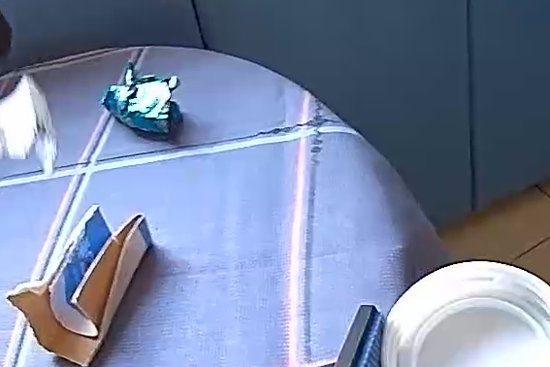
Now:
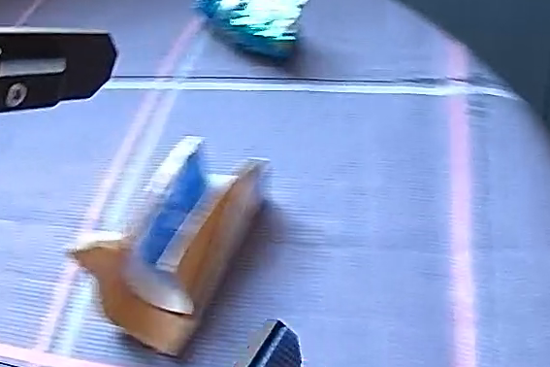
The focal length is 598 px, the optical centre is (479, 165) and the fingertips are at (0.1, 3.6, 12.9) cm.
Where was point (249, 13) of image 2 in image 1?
[139, 100]
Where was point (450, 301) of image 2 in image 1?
[285, 301]
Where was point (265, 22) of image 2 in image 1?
[149, 106]
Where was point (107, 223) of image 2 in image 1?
[41, 279]
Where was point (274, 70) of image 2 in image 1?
[163, 144]
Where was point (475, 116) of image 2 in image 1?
[314, 152]
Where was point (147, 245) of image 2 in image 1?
[65, 289]
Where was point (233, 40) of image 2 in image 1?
[130, 124]
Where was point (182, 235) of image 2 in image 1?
[87, 278]
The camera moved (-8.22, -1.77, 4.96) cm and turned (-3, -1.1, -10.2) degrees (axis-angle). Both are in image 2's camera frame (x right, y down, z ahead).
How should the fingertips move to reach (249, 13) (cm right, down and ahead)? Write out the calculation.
In image 1: (139, 100)
Lens distortion: too large to triangulate
Depth ≈ 30.0 cm
Right of the camera ≈ -12.5 cm
Down from the camera ≈ -8.3 cm
From the fingertips = (right, down, depth) - fingertips = (-12.5, -8.3, 30.0) - (0.1, 3.6, 12.9) = (-12.6, -11.9, 17.1) cm
Between the fingers? no
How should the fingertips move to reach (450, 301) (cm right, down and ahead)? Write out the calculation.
In image 1: (285, 301)
Lens distortion: too large to triangulate
Depth ≈ 21.4 cm
Right of the camera = (x - centre x) · depth / focal length = (450 - 479) · 21.4 / 598 = -1.0 cm
Down from the camera = (y - centre y) · depth / focal length = (301 - 165) · 21.4 / 598 = 4.9 cm
From the fingertips = (right, down, depth) - fingertips = (-1.0, 4.9, 21.4) - (0.1, 3.6, 12.9) = (-1.1, 1.3, 8.5) cm
Between the fingers? no
